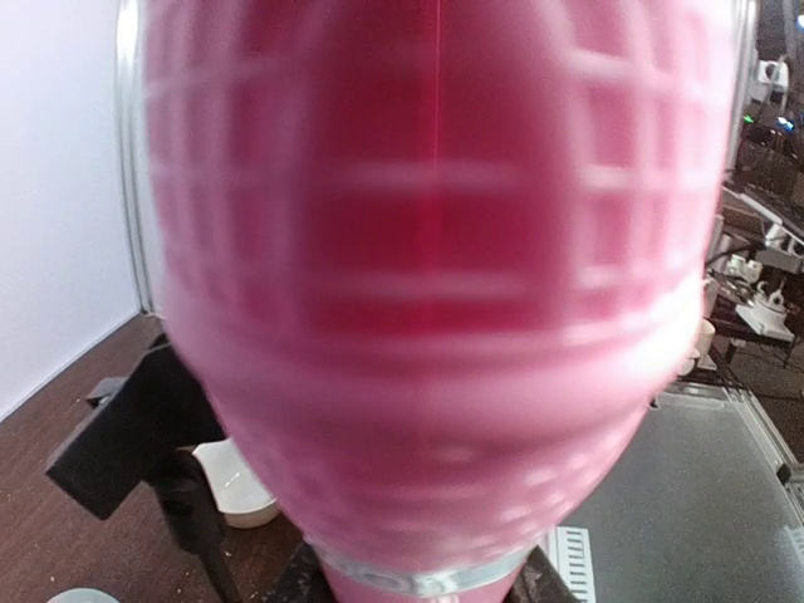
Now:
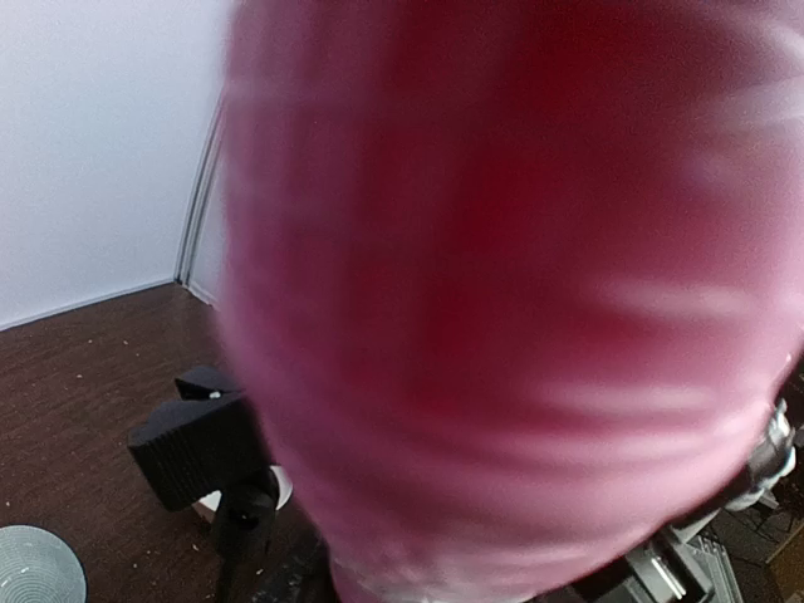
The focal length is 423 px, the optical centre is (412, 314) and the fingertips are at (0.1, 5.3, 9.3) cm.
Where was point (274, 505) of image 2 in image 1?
[209, 490]
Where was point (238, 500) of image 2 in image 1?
[162, 491]
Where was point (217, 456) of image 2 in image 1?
[124, 455]
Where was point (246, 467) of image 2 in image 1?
[155, 457]
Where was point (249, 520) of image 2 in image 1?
[184, 509]
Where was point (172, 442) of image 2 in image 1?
[75, 455]
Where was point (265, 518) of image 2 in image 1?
[198, 502]
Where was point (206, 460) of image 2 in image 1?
[113, 461]
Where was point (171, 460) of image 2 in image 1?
[80, 471]
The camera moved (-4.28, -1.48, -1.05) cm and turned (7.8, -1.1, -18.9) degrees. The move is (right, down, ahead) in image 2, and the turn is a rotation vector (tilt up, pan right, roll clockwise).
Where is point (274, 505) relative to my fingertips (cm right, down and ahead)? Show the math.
In image 1: (209, 490)
Lens distortion: too large to triangulate
Depth ≈ 13.3 cm
Right of the camera ≈ -4.9 cm
Down from the camera ≈ 6.7 cm
From the fingertips = (right, down, depth) − fingertips = (-4.9, 6.7, 13.3) − (0.1, 5.3, 9.3) = (-5.0, 1.4, 4.0) cm
Between the fingers? no
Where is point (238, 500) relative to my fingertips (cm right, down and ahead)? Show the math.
In image 1: (162, 491)
Lens distortion: too large to triangulate
Depth ≈ 12.5 cm
Right of the camera ≈ -5.9 cm
Down from the camera ≈ 6.2 cm
From the fingertips = (right, down, depth) − fingertips = (-5.9, 6.2, 12.5) − (0.1, 5.3, 9.3) = (-6.0, 0.9, 3.2) cm
Between the fingers? no
